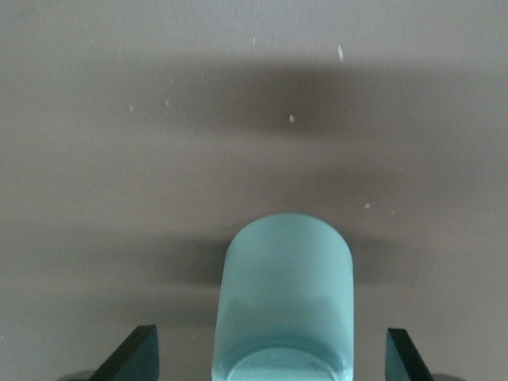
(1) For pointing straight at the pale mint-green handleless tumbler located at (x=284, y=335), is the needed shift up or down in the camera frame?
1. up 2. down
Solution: 1
